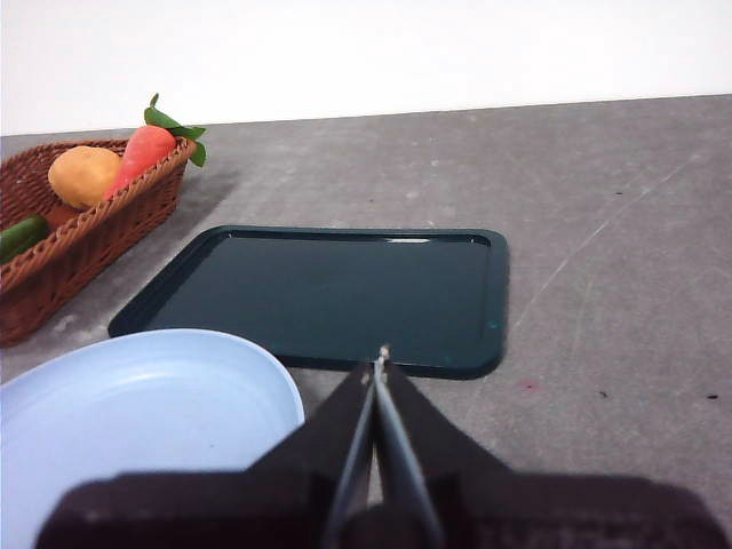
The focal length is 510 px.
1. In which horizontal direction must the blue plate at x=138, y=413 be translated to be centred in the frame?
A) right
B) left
A) right
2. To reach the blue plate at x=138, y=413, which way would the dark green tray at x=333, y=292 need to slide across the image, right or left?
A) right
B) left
B) left
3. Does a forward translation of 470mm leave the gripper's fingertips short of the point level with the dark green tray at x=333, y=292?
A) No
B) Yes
A) No
